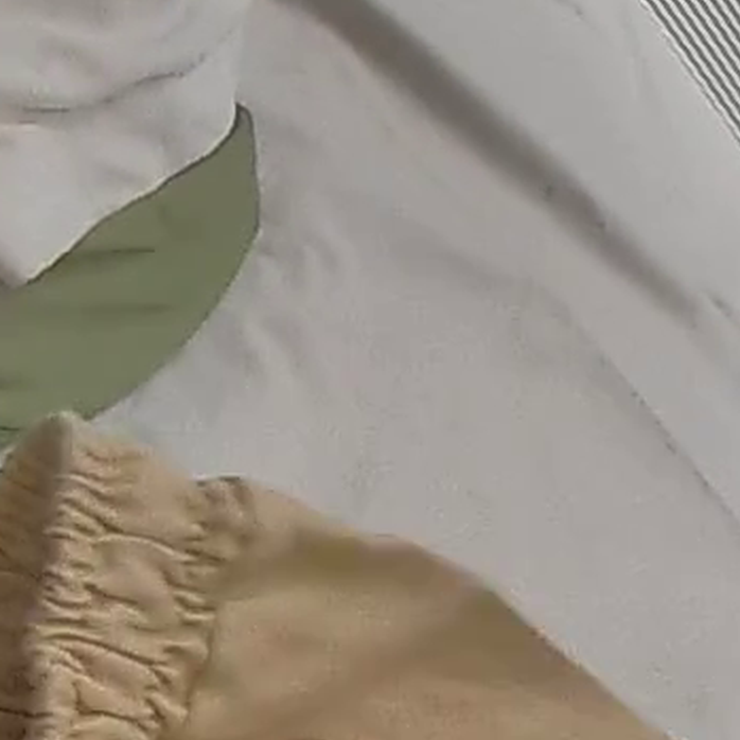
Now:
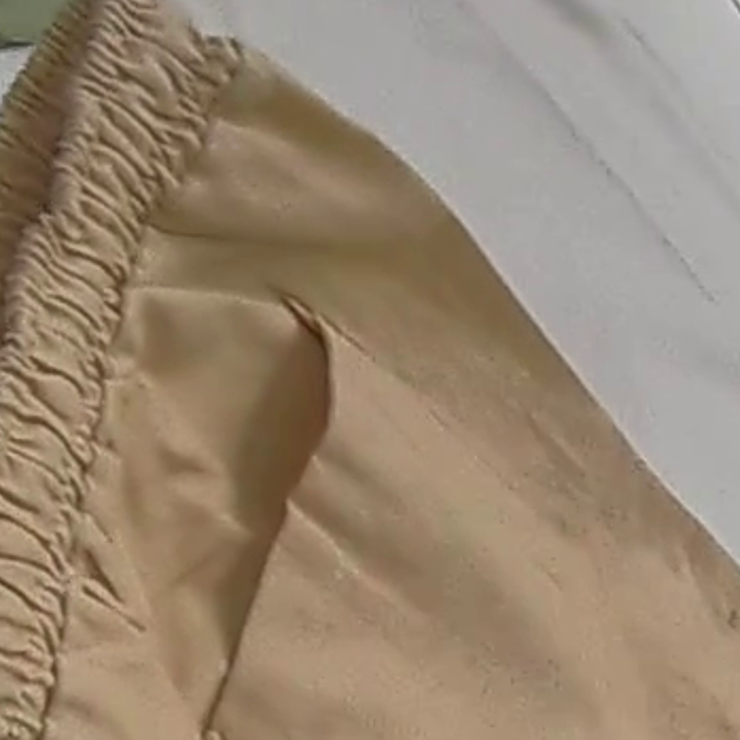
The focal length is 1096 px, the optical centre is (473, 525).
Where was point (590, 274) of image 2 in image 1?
[686, 618]
